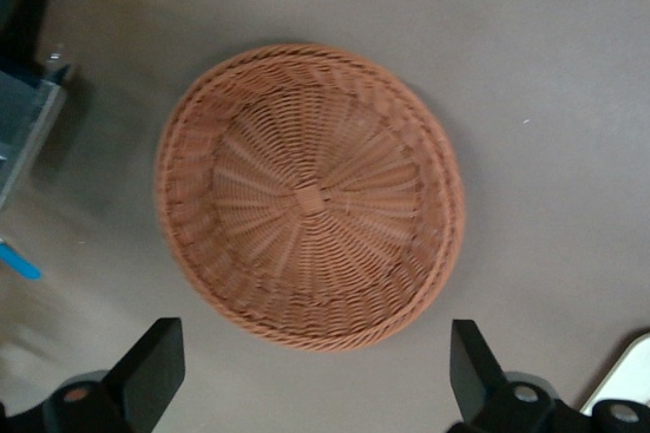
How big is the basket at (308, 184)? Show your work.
Physical size ≈ 28.8 cm
Edge pixels: (157, 197), (463, 197)
Size in pixels = 463 - 157 = 306 px
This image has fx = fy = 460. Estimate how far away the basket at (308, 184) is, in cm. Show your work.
Distance = focal length · physical size / size in pixels = 460 · 28.8 / 306 = 43.3 cm
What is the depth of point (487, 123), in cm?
41.7
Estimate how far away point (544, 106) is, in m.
0.404
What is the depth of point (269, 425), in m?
0.560
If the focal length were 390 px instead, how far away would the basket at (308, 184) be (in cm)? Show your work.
Distance = focal length · physical size / size in pixels = 390 · 28.8 / 306 = 36.7 cm
